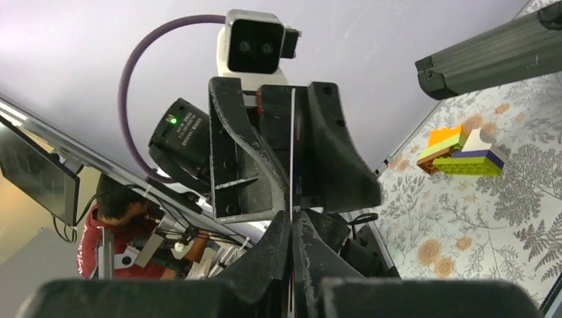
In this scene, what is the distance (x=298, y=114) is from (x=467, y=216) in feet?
1.012

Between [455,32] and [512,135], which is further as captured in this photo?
[455,32]

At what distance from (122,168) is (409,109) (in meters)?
0.637

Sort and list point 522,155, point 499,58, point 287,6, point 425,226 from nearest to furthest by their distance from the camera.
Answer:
point 499,58 < point 522,155 < point 425,226 < point 287,6

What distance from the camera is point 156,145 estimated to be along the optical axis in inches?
12.25

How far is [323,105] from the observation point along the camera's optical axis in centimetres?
25.6

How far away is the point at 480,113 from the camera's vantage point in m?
0.541

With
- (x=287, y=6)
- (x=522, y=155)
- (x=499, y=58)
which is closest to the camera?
(x=499, y=58)

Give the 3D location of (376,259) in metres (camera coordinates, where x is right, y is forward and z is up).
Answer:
(0.148, 0.529, -0.155)

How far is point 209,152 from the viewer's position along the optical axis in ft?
1.030

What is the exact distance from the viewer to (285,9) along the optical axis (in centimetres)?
68.8

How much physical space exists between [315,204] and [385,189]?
428mm

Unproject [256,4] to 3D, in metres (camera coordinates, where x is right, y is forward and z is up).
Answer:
(-0.046, 0.684, 0.295)

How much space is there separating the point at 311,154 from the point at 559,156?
1.012ft

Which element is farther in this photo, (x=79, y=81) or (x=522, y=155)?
(x=79, y=81)

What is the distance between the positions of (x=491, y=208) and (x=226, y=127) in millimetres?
362

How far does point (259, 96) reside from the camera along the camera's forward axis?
0.853 feet

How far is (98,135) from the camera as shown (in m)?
0.774

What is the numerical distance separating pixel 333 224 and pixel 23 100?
69.3 centimetres

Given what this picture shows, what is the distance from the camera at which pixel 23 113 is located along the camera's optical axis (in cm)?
74.4

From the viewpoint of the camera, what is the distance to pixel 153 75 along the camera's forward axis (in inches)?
28.75

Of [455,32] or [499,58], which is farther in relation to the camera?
[455,32]

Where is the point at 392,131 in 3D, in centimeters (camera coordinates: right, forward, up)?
(25.1, 78.0, 6.0)
